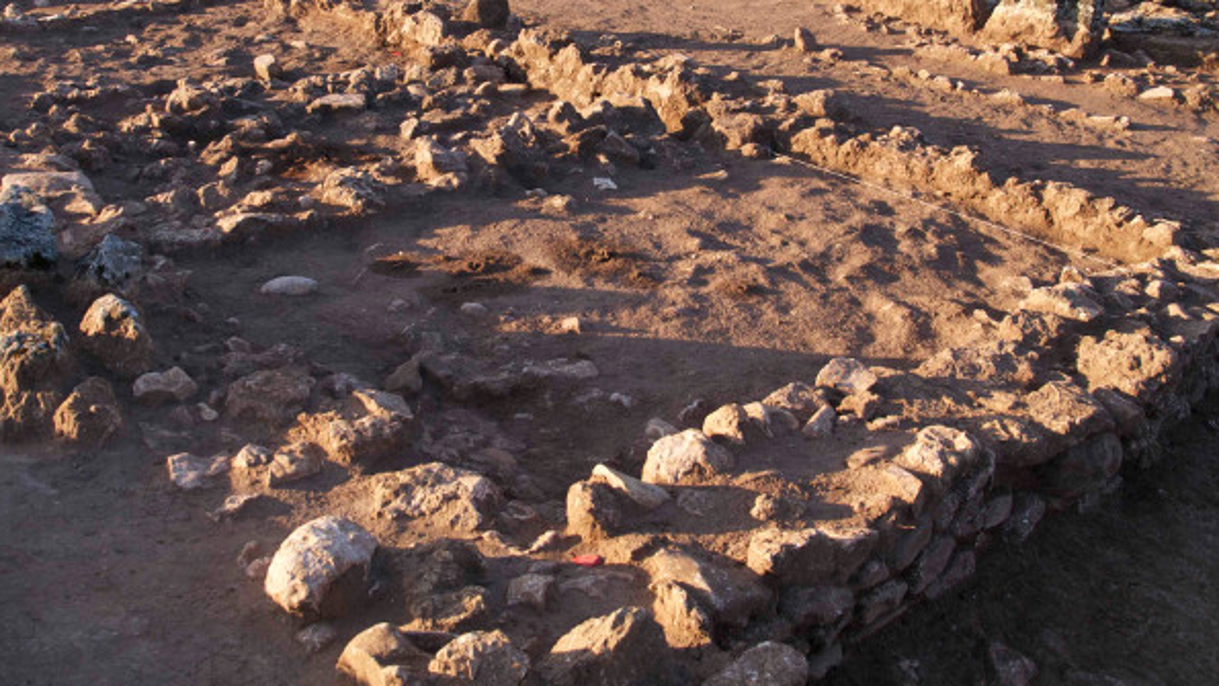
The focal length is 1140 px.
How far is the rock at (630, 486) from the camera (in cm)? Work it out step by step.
Opposite edges: (591, 472), (666, 502)
Actual size ≈ 26.9 cm
Apparent size = √((666 - 591)² + (502 - 472)²) = 81 px
Depth = focal length × actual size / apparent size = 1140 × 26.9 / 81 = 378.6 cm
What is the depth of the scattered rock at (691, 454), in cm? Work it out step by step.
Opposite edges: (642, 466), (732, 459)
Actual size ≈ 30.8 cm
Apparent size = √((732 - 642)² + (466 - 459)²) = 90 px
Depth = focal length × actual size / apparent size = 1140 × 30.8 / 90 = 390.1 cm
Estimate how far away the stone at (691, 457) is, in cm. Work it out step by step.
Opposite edges: (642, 465), (731, 458)
Actual size ≈ 30.7 cm
Apparent size = √((731 - 642)² + (465 - 458)²) = 89 px
Depth = focal length × actual size / apparent size = 1140 × 30.7 / 89 = 393.2 cm
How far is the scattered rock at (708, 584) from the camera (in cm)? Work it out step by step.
Opposite edges: (658, 550), (762, 614)
Actual size ≈ 35.4 cm
Apparent size = √((762 - 658)² + (614 - 550)²) = 122 px
Depth = focal length × actual size / apparent size = 1140 × 35.4 / 122 = 330.8 cm
